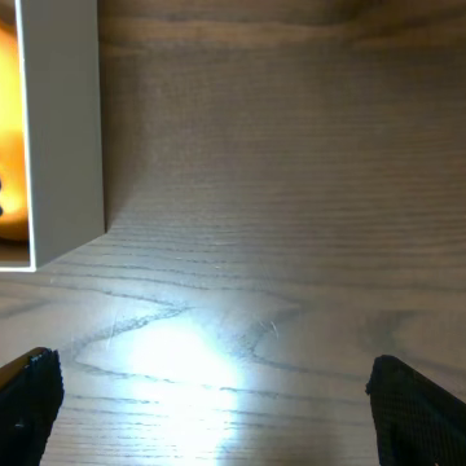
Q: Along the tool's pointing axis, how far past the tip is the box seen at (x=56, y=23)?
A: 17.8 cm
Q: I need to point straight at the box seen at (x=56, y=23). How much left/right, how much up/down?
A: 8.5 cm to the left and 7.9 cm up
